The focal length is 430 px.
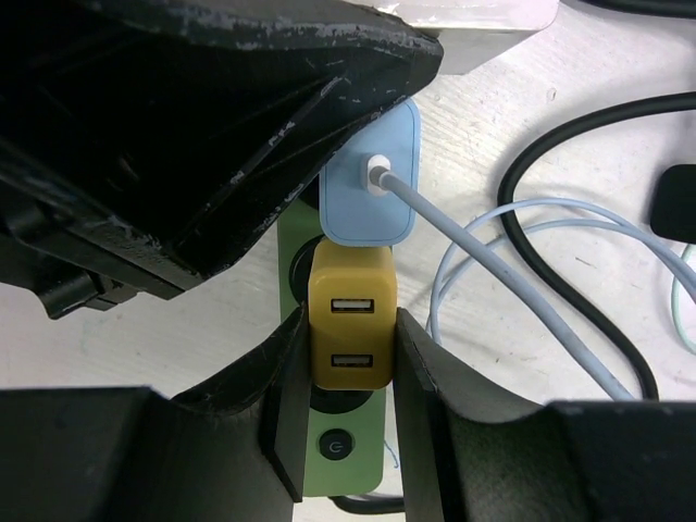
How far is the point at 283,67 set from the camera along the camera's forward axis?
2.82 inches

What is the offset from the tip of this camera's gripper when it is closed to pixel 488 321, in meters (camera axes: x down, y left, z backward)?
(0.009, -0.068, -0.068)

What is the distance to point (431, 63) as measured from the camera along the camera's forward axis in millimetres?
102

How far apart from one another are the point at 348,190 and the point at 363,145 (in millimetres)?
13

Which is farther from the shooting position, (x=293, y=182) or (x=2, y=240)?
(x=293, y=182)

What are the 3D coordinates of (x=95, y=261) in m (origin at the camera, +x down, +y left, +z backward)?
(-0.001, 0.039, -0.064)

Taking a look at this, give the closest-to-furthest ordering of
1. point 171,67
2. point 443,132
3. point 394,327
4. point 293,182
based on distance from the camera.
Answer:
1. point 171,67
2. point 293,182
3. point 394,327
4. point 443,132

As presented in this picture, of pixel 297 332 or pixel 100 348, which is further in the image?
pixel 100 348

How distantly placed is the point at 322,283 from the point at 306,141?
0.140 feet

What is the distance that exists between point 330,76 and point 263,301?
138mm

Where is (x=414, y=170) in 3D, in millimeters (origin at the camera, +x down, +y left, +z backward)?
(-27, -16, -120)

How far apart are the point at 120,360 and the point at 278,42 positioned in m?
0.194

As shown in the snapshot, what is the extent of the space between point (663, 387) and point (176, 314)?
267 millimetres

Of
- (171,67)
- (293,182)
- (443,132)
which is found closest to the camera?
(171,67)

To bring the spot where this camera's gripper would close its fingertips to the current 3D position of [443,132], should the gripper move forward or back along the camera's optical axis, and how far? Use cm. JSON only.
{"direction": "forward", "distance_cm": 3.7}

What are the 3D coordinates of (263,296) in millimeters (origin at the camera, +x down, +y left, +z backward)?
(13, 44, -202)

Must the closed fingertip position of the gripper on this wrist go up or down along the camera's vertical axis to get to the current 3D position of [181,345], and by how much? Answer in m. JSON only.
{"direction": "down", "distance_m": 0.020}

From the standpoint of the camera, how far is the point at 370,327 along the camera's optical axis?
126mm

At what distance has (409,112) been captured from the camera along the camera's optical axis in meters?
0.115

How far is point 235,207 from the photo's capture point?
93 millimetres

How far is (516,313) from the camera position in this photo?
0.712 feet

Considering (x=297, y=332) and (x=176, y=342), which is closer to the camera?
(x=297, y=332)

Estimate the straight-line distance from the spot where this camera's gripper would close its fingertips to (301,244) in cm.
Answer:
3.9

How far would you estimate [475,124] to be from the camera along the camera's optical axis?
0.614 ft

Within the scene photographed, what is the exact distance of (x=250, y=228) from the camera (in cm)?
9.7

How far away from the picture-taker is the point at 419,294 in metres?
0.209

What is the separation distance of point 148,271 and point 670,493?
0.253ft
